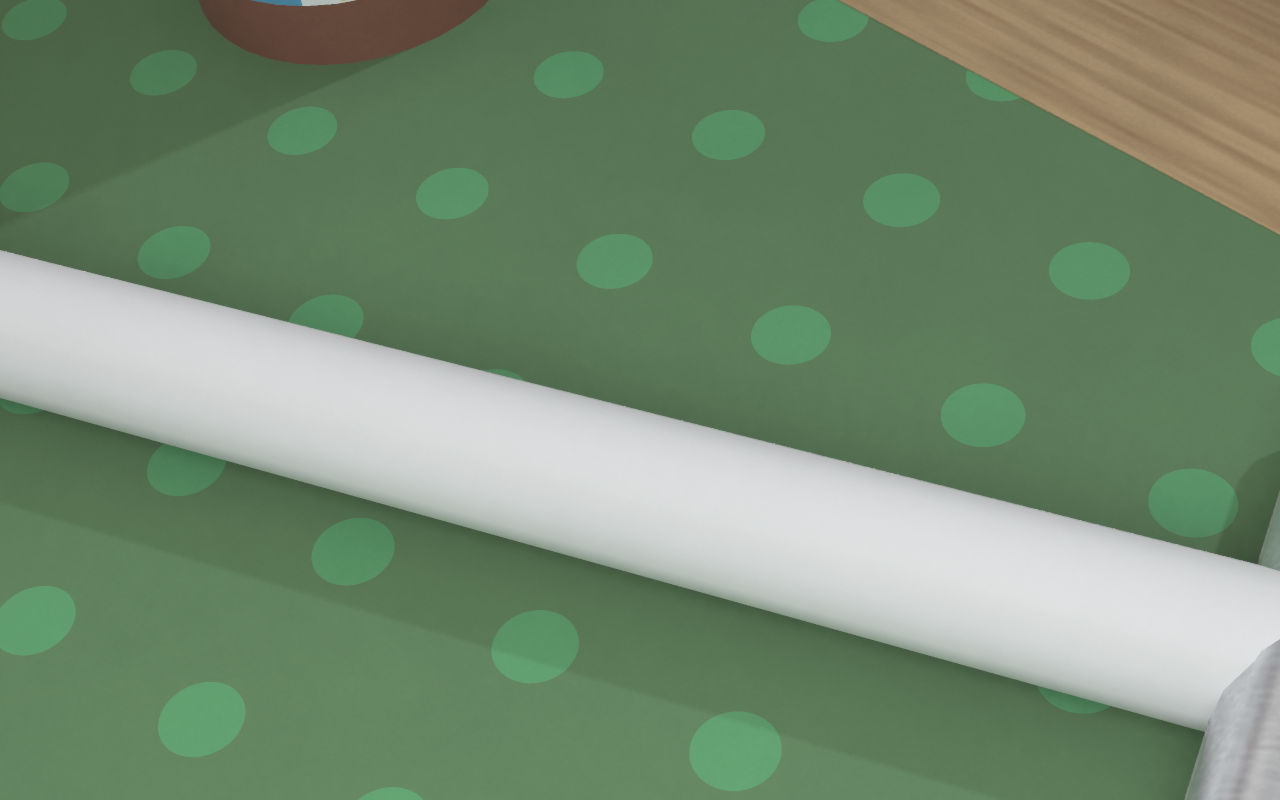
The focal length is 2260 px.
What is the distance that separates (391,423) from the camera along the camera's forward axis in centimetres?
35.1

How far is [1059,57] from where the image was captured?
1.388 feet

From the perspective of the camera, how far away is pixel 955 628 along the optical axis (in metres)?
0.322

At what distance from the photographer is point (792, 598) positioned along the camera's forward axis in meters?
0.332

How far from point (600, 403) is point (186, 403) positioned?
6.9cm

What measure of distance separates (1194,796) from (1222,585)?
0.102ft

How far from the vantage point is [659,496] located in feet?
1.102

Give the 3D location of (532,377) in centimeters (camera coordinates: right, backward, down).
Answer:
(-1.8, -38.6, -0.4)

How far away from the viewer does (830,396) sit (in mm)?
376

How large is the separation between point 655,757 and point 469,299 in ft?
0.335

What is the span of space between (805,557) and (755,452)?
0.75 inches

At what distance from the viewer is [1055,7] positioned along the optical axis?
433 mm

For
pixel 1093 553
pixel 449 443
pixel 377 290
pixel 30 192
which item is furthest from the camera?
pixel 30 192

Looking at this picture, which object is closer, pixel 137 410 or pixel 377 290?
pixel 137 410

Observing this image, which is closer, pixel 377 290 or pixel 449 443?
pixel 449 443

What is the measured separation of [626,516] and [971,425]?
0.213 ft

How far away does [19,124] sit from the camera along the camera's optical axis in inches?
17.58

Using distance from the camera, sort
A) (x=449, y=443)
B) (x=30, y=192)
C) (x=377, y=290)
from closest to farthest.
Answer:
(x=449, y=443), (x=377, y=290), (x=30, y=192)

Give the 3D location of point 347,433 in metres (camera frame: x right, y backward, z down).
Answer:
(-0.046, -0.354, 0.005)

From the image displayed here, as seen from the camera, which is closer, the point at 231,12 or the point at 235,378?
the point at 235,378

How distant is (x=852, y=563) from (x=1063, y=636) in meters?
0.032

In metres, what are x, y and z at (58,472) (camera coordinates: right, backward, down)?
(-0.099, -0.385, 0.012)

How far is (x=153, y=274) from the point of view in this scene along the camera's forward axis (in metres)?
0.414
